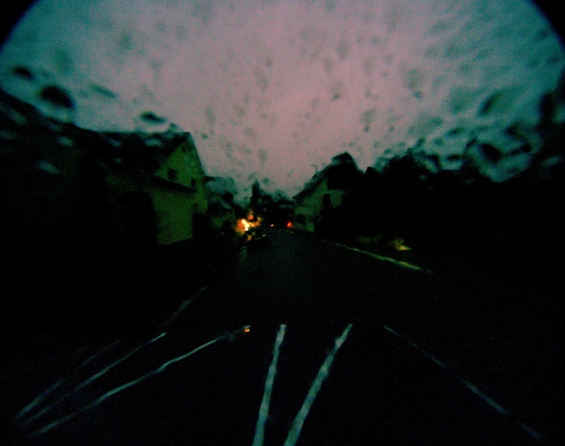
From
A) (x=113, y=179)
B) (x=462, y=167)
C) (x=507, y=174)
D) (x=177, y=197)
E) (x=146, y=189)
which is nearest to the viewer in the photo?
(x=507, y=174)

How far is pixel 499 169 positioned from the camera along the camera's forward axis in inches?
221

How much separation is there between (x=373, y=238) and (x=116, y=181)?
12.6 meters

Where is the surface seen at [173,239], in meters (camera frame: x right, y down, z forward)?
(-6.05, 0.79, 10.88)

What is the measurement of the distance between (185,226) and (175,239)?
1551mm

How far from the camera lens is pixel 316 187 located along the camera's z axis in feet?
76.6

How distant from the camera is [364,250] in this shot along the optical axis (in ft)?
37.5

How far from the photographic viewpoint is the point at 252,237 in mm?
14963

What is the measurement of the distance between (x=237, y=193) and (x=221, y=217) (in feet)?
38.0

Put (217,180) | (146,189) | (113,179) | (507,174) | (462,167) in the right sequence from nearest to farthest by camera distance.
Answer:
(507,174) < (113,179) < (146,189) < (462,167) < (217,180)

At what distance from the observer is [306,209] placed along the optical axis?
30288 millimetres

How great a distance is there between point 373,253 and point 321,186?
1630 centimetres

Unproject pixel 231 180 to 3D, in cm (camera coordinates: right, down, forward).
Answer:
(-968, -833, 3672)

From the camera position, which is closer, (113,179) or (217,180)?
(113,179)

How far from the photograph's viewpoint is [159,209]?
952cm

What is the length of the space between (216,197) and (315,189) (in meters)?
12.5

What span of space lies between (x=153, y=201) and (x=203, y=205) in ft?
36.6

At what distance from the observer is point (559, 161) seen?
28.9 feet

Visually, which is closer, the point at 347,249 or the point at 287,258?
the point at 287,258

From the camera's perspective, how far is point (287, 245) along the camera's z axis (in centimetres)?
1458

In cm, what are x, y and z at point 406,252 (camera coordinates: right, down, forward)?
(624, 137, 1009)

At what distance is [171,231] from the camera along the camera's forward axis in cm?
1060

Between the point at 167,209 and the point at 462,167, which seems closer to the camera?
the point at 167,209
